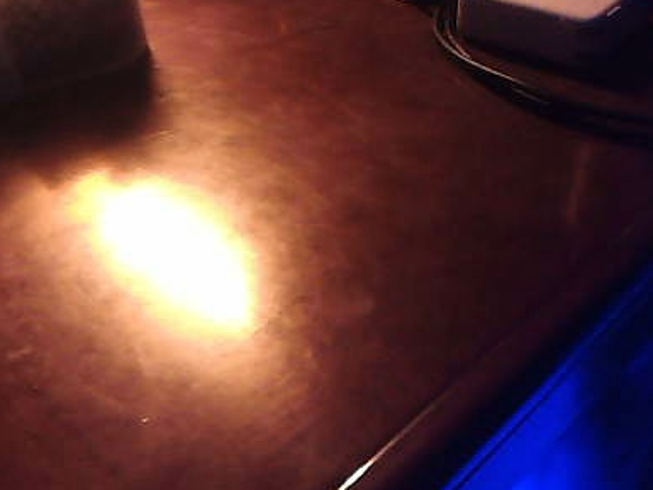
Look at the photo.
### Which has the larger depth value, the spot at column 608, row 394 or the spot at column 530, row 124?
spot at column 530, row 124

### Which one is less deep in the scene, the white power adapter at column 553, row 0 or the spot at column 589, row 206?
spot at column 589, row 206

### In terms of distance from the camera, does the spot at column 61, row 27 exceed the spot at column 294, row 24? (yes/no)
No.

### Give me the direct distance from the spot at column 608, row 394 to the white power adapter at column 553, row 0. I need it in meters. Just the number.
0.204

